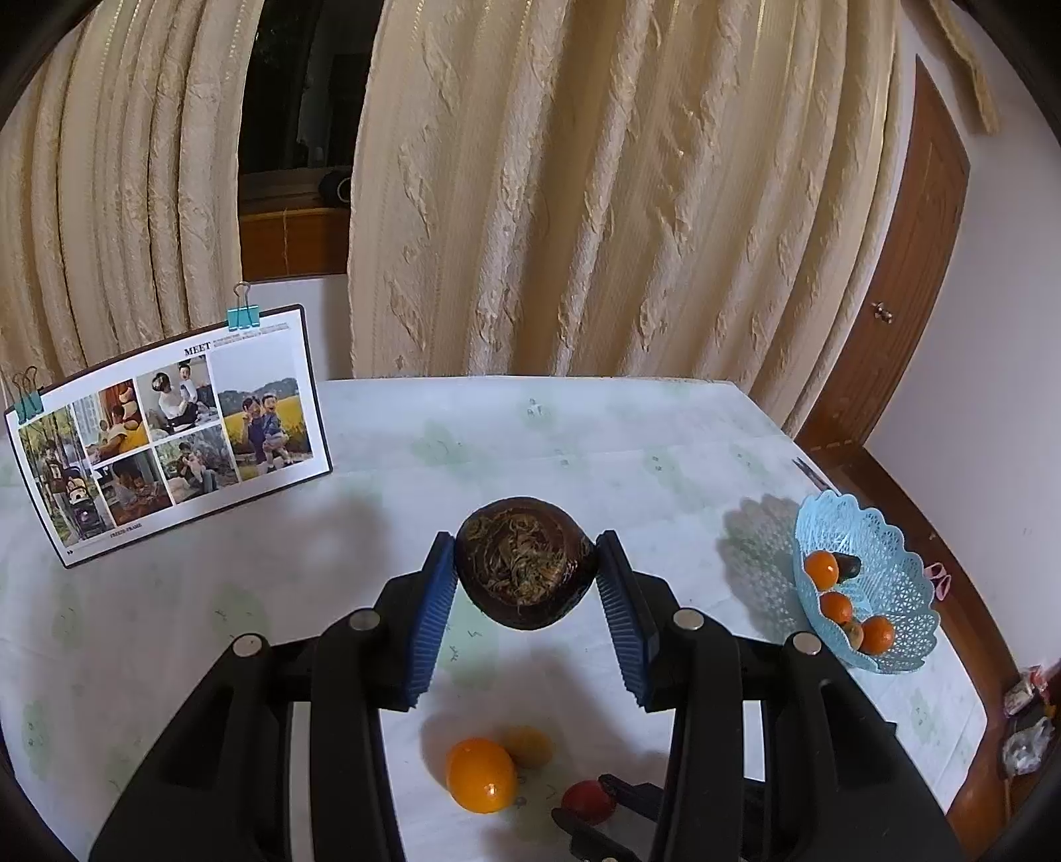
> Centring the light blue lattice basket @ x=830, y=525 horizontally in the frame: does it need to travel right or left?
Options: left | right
left
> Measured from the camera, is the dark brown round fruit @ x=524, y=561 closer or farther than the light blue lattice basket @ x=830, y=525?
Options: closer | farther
closer
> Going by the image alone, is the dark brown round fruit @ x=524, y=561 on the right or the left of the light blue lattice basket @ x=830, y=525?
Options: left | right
left
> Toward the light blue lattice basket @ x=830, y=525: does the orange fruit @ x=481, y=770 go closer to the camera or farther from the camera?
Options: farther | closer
farther
